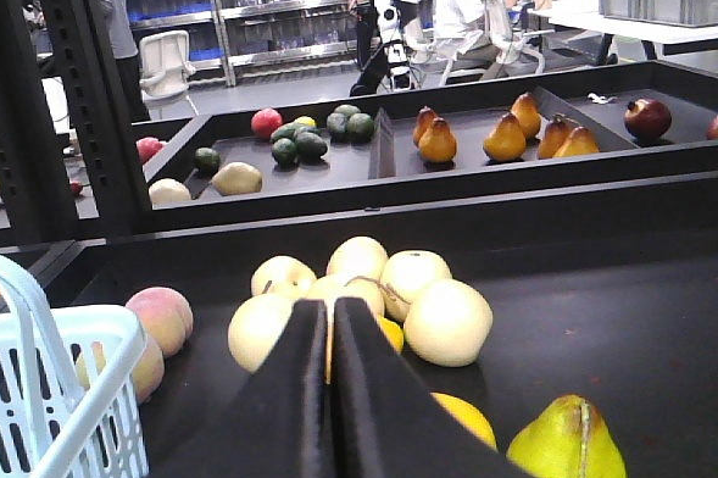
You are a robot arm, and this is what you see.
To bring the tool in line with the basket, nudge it left.
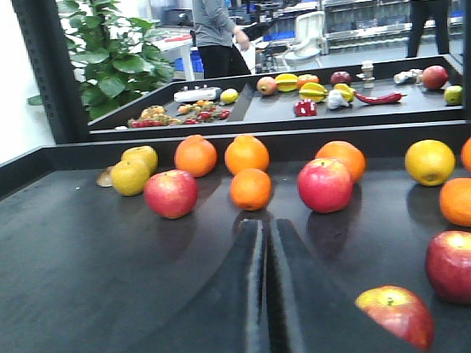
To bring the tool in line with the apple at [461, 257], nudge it right.
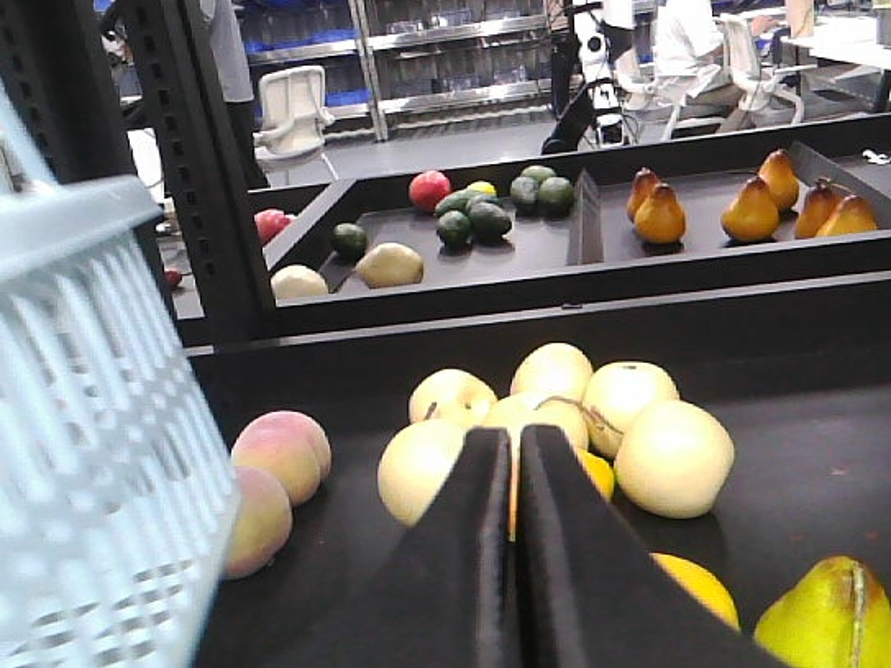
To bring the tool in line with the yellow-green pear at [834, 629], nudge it right.
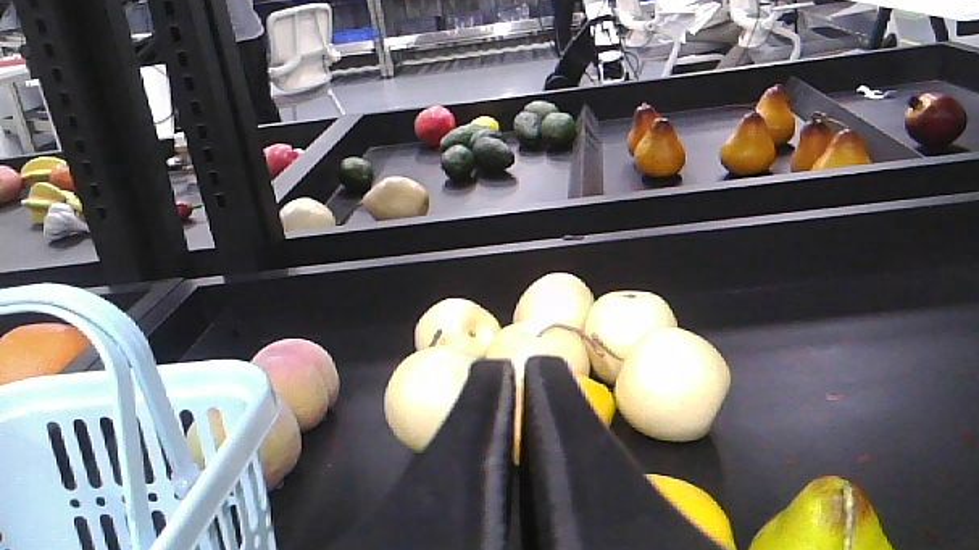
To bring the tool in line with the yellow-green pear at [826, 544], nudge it right.
